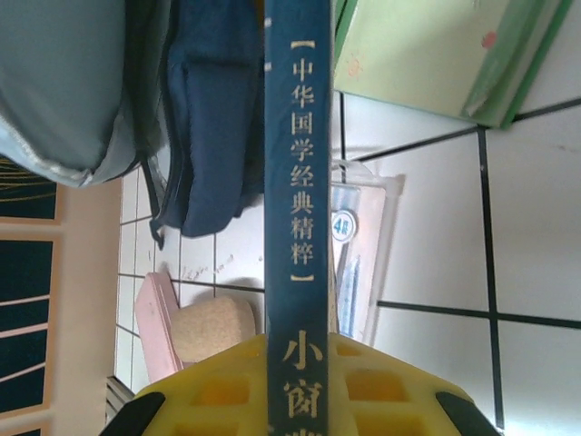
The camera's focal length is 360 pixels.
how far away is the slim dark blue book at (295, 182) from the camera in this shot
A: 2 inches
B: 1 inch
A: 2 inches

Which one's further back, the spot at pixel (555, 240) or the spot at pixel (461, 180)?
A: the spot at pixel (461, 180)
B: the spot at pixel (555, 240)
A: the spot at pixel (461, 180)

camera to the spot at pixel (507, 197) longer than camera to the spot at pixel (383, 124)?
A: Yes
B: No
B: No

